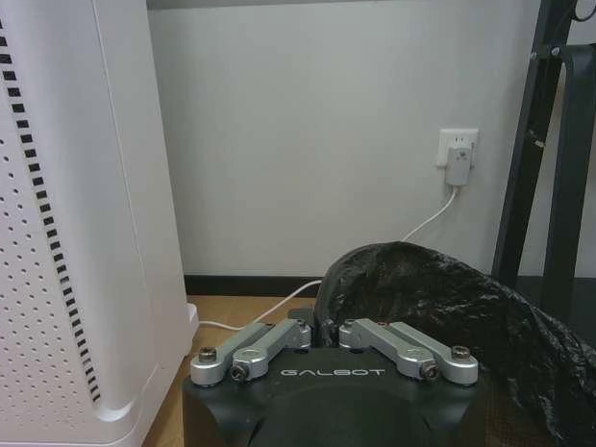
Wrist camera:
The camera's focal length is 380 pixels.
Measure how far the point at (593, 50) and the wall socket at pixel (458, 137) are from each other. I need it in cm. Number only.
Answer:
29.0
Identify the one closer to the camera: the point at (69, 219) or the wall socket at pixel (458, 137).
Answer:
point at (69, 219)
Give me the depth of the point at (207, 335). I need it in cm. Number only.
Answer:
85.8
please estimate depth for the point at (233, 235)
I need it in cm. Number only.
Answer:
96.2
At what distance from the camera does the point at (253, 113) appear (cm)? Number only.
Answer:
85.2
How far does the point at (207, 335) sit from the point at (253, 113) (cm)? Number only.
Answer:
51.1
